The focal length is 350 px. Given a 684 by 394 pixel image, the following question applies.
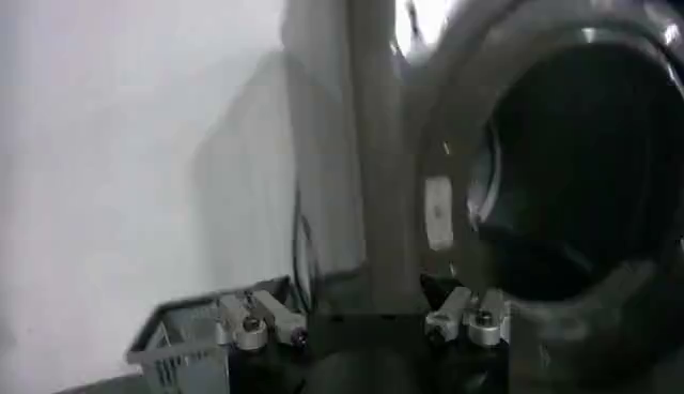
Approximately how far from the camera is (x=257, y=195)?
1.050m

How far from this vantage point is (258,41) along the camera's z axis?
97.0cm

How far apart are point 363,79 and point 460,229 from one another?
0.731 ft

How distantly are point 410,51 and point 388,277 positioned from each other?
0.856 feet

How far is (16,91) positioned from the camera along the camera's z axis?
0.822 meters

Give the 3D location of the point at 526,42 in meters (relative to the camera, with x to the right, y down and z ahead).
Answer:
(0.213, -0.184, 0.406)

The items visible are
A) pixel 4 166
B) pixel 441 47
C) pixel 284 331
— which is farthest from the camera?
pixel 4 166

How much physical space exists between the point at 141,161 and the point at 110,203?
0.451 ft

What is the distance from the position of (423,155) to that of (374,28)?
5.80 inches

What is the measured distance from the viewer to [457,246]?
1.499 ft

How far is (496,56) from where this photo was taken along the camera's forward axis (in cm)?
40.3

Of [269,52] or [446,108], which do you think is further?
[269,52]

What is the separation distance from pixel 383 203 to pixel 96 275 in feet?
2.957

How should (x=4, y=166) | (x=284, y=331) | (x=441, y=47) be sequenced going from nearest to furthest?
(x=284, y=331)
(x=441, y=47)
(x=4, y=166)

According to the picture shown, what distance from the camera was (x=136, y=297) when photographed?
980mm

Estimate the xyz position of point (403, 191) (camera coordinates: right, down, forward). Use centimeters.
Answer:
(7.0, -1.2, 41.1)

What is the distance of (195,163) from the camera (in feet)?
3.203

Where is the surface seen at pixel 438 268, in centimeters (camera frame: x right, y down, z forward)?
(12.2, 8.5, 45.1)

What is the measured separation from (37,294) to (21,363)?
18.8 cm

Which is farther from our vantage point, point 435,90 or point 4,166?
point 4,166

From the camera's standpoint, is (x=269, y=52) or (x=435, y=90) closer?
(x=435, y=90)

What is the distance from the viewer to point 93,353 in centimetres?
96.7

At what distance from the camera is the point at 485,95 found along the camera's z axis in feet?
1.363
